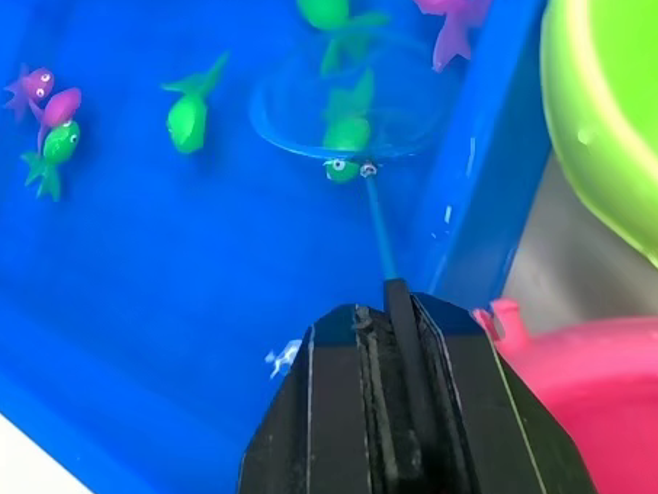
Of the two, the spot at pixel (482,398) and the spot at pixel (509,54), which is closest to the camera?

the spot at pixel (482,398)

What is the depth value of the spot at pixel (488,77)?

4.7 in

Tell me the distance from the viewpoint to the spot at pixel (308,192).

8.3 in

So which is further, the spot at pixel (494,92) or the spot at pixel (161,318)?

the spot at pixel (161,318)

